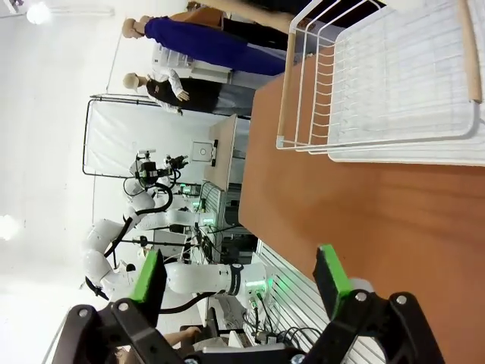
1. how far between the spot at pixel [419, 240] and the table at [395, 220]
~63 mm
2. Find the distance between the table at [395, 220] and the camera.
~411 mm
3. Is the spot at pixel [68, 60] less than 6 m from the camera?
yes
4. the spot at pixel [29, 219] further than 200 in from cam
no
